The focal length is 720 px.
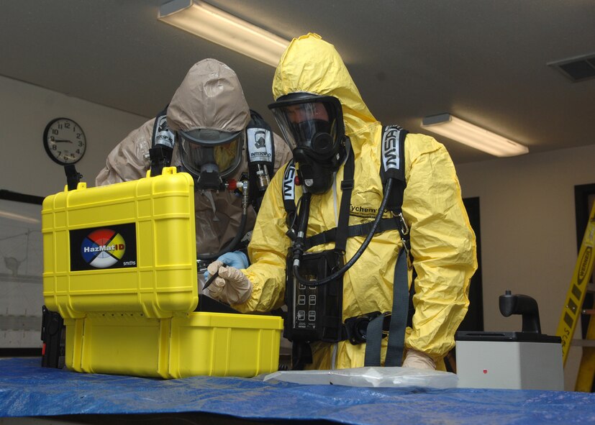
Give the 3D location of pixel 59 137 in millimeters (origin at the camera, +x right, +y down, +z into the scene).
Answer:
(-1809, -568, 5434)

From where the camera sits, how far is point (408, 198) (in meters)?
2.01

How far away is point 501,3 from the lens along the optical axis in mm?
3725

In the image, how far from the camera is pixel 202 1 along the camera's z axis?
3.75 metres

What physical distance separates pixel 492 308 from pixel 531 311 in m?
5.39

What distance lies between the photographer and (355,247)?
200cm

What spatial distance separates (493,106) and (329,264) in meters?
3.80

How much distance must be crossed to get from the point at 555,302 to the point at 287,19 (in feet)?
13.0

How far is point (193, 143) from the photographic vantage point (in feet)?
7.75

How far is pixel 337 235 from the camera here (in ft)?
6.61

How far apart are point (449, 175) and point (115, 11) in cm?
259

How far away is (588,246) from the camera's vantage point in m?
4.81

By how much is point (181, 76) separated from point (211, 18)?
1.10 m

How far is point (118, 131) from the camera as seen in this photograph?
5832mm

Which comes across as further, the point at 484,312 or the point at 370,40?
the point at 484,312

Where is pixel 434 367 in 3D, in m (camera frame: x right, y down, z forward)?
(0.37, 0.42, 1.95)

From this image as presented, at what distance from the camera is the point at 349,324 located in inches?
78.5

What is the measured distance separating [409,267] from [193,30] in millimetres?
2479

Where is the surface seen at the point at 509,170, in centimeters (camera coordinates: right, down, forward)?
(208, -41, 704)

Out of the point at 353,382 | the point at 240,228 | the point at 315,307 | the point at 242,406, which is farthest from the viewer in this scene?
the point at 240,228

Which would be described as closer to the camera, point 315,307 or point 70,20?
point 315,307

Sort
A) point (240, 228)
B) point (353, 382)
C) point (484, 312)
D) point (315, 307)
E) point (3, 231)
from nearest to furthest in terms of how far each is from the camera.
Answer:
point (353, 382) → point (315, 307) → point (240, 228) → point (3, 231) → point (484, 312)

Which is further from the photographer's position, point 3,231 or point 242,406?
point 3,231
